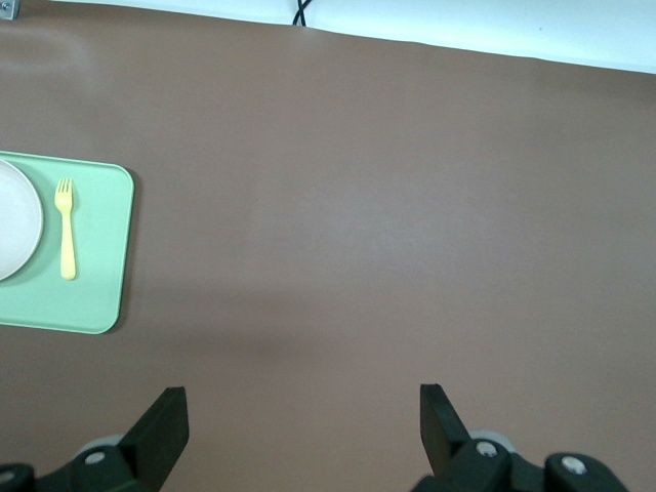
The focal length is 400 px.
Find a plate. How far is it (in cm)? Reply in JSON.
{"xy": [22, 212], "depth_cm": 61.2}
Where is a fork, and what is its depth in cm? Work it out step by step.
Position in the image: (65, 187)
Opposite edges: (63, 178), (66, 279)
Apparent size = √((66 − 63)² + (279 − 178)²) = 101 px
Real size ≈ 15.7 cm
Depth = focal length × real size ÷ apparent size = 400 × 15.7 ÷ 101 = 62.2 cm
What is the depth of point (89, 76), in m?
0.622
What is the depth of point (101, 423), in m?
0.610
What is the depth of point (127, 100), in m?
0.622
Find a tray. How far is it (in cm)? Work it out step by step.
Position in the image: (37, 299)
Opposite edges: (49, 328), (68, 160)
Apparent size = √((68 − 49)² + (328 − 160)²) = 169 px
Real size ≈ 26.3 cm
Depth = focal length × real size ÷ apparent size = 400 × 26.3 ÷ 169 = 62.2 cm
